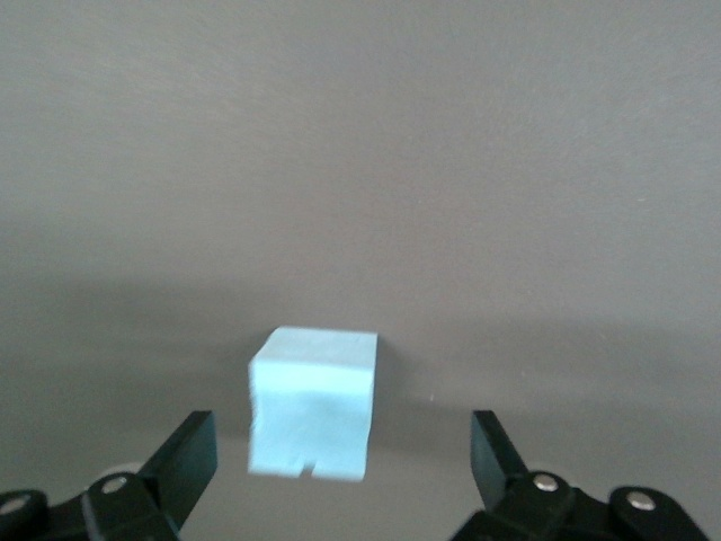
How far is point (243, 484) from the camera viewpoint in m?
0.29

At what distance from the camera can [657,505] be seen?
0.305 ft

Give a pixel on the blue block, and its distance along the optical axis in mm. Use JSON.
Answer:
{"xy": [313, 404], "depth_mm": 217}

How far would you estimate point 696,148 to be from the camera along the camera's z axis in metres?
0.25

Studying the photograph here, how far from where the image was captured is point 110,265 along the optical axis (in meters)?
0.27

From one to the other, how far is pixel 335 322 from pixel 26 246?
0.20 m

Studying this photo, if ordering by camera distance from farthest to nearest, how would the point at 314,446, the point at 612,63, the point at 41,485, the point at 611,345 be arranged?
the point at 41,485 > the point at 611,345 > the point at 612,63 > the point at 314,446

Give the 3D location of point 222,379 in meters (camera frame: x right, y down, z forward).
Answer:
(-0.091, 0.069, 0.280)

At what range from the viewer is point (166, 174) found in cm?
26.1

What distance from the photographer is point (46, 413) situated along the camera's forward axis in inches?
11.25

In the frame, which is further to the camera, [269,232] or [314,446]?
[269,232]

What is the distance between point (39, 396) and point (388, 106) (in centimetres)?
29.0

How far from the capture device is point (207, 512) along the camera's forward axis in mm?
295

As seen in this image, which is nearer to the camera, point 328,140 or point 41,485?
point 328,140

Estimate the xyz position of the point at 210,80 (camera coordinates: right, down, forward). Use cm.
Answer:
(-8.9, -11.2, 25.2)

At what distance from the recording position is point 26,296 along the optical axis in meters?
0.27

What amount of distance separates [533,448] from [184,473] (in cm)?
23.3

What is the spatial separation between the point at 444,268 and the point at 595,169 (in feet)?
0.35
